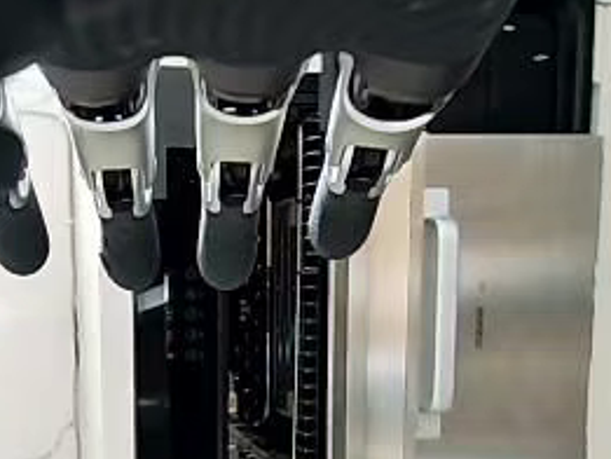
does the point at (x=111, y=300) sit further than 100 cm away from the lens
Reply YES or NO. NO.
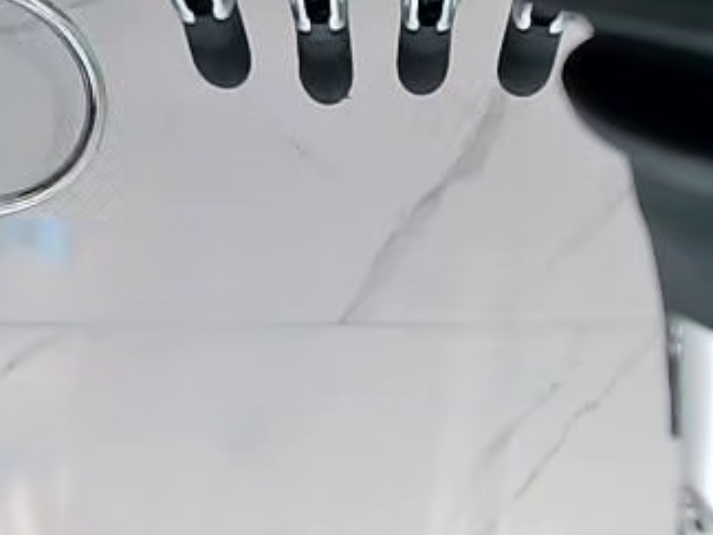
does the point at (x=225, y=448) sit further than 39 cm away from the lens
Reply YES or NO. YES.
